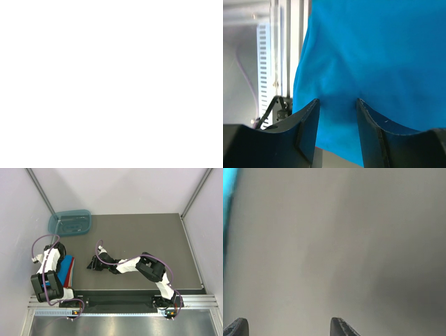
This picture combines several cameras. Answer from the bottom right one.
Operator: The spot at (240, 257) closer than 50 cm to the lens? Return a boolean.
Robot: True
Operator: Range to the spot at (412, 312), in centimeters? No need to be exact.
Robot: Roughly 14 cm.
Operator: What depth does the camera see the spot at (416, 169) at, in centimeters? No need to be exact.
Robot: Roughly 14 cm.
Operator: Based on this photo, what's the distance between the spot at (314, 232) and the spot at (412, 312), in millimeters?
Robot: Roughly 71 mm.
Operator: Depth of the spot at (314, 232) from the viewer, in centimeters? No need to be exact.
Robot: Roughly 18 cm.
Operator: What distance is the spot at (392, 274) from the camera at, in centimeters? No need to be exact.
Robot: Roughly 15 cm.
